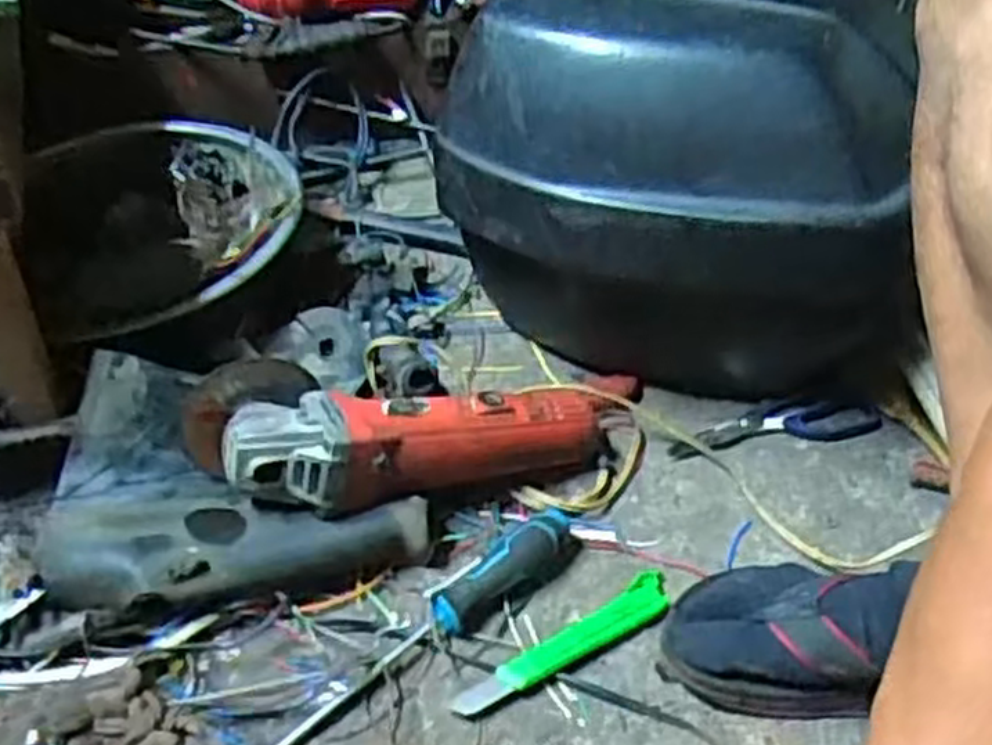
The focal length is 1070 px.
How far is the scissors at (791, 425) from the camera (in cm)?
85.4
